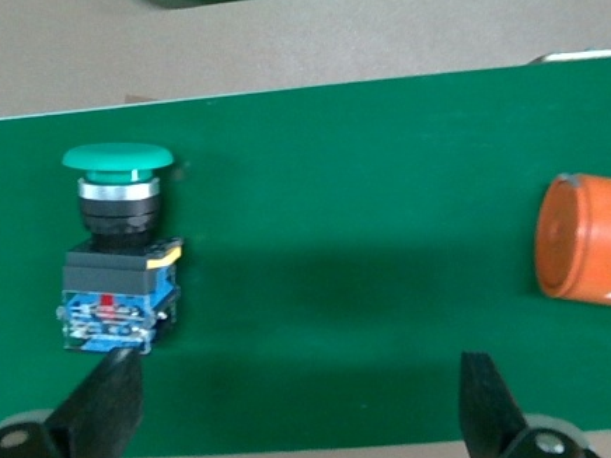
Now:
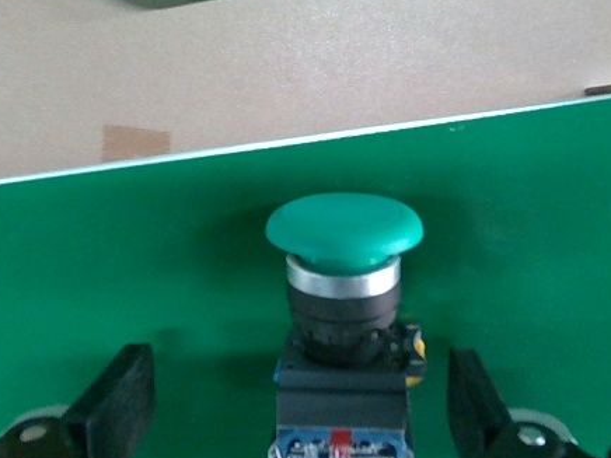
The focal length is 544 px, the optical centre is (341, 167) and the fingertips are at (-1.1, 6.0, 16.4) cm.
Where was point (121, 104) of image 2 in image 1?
[140, 79]
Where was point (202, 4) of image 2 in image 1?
[208, 7]
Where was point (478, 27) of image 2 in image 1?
[415, 32]
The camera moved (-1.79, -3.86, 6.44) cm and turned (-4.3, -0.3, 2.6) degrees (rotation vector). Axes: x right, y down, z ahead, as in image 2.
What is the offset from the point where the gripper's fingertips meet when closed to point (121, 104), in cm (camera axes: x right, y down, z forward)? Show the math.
Same point in image 1: (140, 79)
Lens distortion: small
Corrected for the turn = (140, 79) rotated by (4.3, 0.3, -2.6) degrees = (136, 46)
Parallax in y = 46 - 104 = -58 px
Pixels from centre = 46 - 167 = -121 px
Depth = (focal length * move down - pixels from centre * move ahead) / parallax = (544 * (-3.86) - (-121) * 6.44) / (-58) = (-2099.84 - (-779.24)) / (-58) = -1320.6 / (-58) = 22.8 cm
Right of the camera = (x - centre x) * depth / focal length = (121 - 341) * 22.8 / 544 = -9.2 cm
Down from the camera = (y - centre y) * depth / focal length = (104 - 167) * 22.8 / 544 = -2.6 cm
From the fingertips = (right, down, depth) - fingertips = (-9.2, -2.6, 22.8) - (-1.1, 6.0, 16.4) = (-8.1, -8.6, 6.4) cm
Is that point where the fingertips would close? no
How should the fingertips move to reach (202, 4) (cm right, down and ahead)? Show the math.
Same point in image 1: (208, 7)
Lens distortion: small
Corrected for the turn = (208, 7) rotated by (4.3, 0.3, -2.6) degrees = (200, -32)
Parallax in y = -32 - 4 = -36 px
Pixels from centre = -32 - 167 = -199 px
Depth = (focal length * move down - pixels from centre * move ahead) / parallax = (544 * (-3.86) - (-199) * 6.44) / (-36) = (-2099.84 - (-1281.56)) / (-36) = -818.28 / (-36) = 22.7 cm
Right of the camera = (x - centre x) * depth / focal length = (202 - 341) * 22.7 / 544 = -5.8 cm
Down from the camera = (y - centre y) * depth / focal length = (4 - 167) * 22.7 / 544 = -6.8 cm
From the fingertips = (right, down, depth) - fingertips = (-5.8, -6.8, 22.7) - (-1.1, 6.0, 16.4) = (-4.7, -12.8, 6.3) cm
Is that point where the fingertips would close? no
